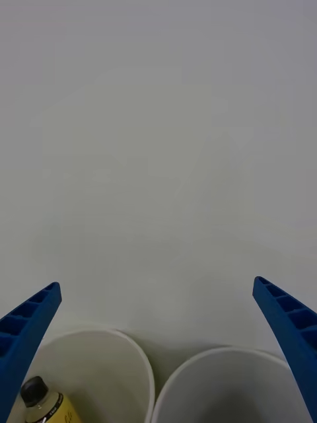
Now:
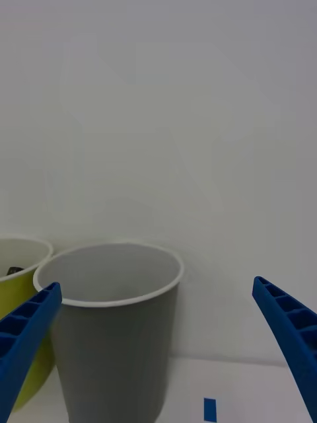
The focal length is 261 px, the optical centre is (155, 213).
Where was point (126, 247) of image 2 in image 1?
[242, 359]
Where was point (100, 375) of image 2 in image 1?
out of view
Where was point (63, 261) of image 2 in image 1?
[169, 399]
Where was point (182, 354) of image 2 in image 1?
out of view
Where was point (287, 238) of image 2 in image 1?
out of view
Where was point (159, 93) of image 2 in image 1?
out of view
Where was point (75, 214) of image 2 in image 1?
[171, 317]
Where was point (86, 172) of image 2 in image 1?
[187, 276]
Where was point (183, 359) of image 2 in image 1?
out of view
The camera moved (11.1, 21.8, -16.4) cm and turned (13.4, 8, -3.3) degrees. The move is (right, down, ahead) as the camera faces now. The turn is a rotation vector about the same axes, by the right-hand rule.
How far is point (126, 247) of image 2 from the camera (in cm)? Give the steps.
Match in image 1: (242, 359)
Lens distortion: small
Without the rotation = (242, 359) rotated by (-13.4, -8, 3.3) degrees = (203, 450)
Parallax in y = 450 - 247 = 203 px
Pixels from centre = 450 - 213 = 237 px
Depth = (focal length * move down - pixels from centre * move ahead) / parallax = (261 * 21.8 - 237 * (-16.4)) / 203 = (5689.8 - (-3886.8)) / 203 = 9576.6 / 203 = 47.2 cm
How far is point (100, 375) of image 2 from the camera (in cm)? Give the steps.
Match in image 1: out of view, so can't triangulate
Estimated depth: about 31.3 cm
